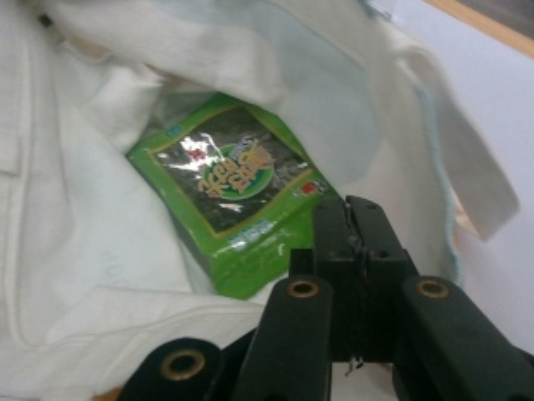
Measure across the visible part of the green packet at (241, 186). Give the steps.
Actual size ~ 10.5 cm
Edge pixels: (178, 230), (301, 145)
Size in pixels = sqrt((301 - 178)**2 + (230 - 145)**2) = 150 px
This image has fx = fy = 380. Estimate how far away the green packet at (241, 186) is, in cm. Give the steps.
Depth = focal length * actual size / size in pixels = 380 * 10.5 / 150 = 26.6 cm
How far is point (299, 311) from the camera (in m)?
0.066
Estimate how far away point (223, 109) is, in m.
0.296
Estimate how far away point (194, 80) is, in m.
0.268
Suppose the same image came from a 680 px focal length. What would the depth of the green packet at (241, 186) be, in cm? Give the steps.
Depth = focal length * actual size / size in pixels = 680 * 10.5 / 150 = 47.6 cm
